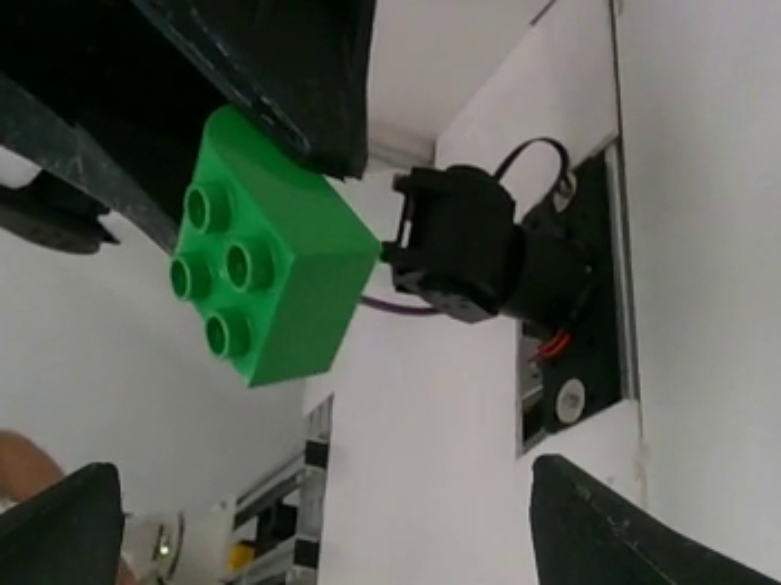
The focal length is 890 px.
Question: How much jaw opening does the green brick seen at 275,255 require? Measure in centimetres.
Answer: About 3.7 centimetres.

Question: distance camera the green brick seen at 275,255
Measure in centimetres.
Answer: About 14.8 centimetres.

